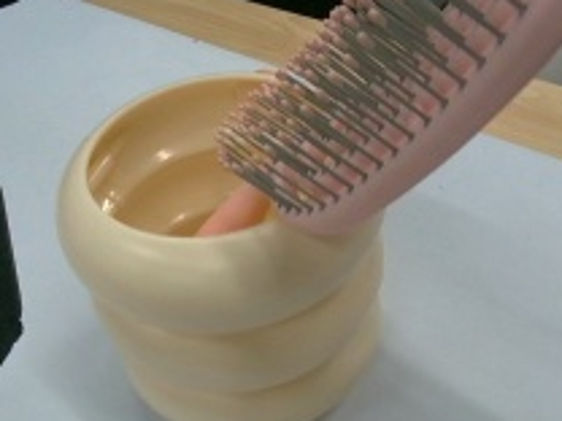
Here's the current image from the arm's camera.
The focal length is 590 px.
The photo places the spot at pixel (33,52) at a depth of 445 millimeters.
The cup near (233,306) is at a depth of 154 millimeters.
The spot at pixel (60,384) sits 234 millimeters from the camera.
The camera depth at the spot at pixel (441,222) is 285 millimeters.
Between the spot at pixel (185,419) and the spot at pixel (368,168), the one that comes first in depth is the spot at pixel (368,168).
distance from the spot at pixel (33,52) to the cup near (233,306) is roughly 371 millimeters
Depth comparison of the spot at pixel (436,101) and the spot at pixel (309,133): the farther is the spot at pixel (309,133).
